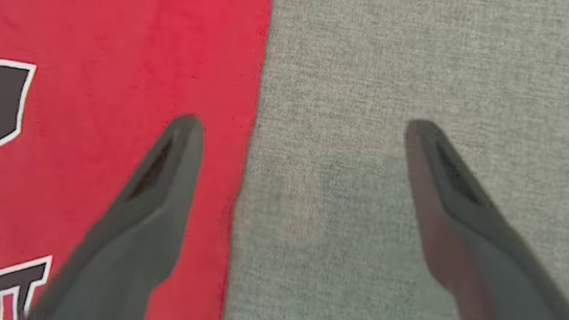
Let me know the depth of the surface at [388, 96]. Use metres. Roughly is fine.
0.20 metres
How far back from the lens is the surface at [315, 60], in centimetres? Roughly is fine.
21 centimetres
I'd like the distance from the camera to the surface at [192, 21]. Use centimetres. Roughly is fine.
22 centimetres
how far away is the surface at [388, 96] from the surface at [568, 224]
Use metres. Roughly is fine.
0.08 metres
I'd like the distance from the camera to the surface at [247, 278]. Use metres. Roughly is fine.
0.21 metres
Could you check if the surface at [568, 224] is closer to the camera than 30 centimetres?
yep
